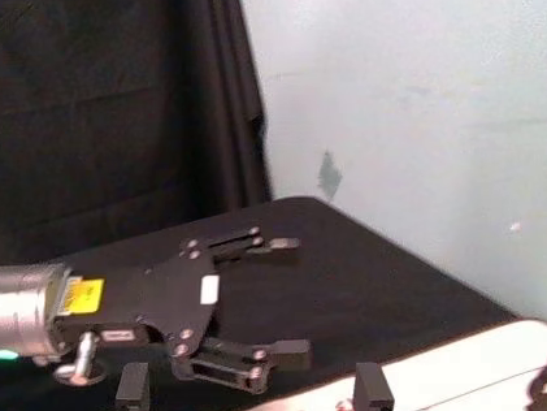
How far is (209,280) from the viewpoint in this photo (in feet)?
1.01

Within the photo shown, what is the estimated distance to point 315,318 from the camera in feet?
1.63

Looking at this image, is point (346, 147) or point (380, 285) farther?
point (346, 147)

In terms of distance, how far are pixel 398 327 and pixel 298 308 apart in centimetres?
10.0

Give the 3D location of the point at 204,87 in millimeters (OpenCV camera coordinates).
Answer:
(-129, -218, 946)

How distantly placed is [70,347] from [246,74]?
71.9 cm

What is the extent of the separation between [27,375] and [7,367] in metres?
0.03

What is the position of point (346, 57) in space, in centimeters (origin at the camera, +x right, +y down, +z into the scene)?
(8.9, -18.3, 64.8)

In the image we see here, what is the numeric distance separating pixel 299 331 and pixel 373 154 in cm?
26.4

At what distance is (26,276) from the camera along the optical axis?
0.30 m

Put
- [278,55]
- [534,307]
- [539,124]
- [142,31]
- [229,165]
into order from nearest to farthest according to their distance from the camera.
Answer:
1. [539,124]
2. [534,307]
3. [278,55]
4. [142,31]
5. [229,165]

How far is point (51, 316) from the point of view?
11.57 inches

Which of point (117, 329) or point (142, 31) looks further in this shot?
point (142, 31)

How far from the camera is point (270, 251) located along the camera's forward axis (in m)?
0.34

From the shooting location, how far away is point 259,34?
890 mm

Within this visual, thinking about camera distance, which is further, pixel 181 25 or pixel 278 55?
pixel 181 25

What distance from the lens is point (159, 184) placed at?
964 millimetres

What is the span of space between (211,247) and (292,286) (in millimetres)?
237

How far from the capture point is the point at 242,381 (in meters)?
0.27

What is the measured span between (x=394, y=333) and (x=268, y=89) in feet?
1.86

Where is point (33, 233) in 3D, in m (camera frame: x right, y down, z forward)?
(-0.417, 0.048, 0.852)

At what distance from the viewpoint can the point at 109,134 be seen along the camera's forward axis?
0.89m

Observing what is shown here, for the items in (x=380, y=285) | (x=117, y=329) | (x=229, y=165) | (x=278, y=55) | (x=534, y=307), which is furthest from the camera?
(x=229, y=165)
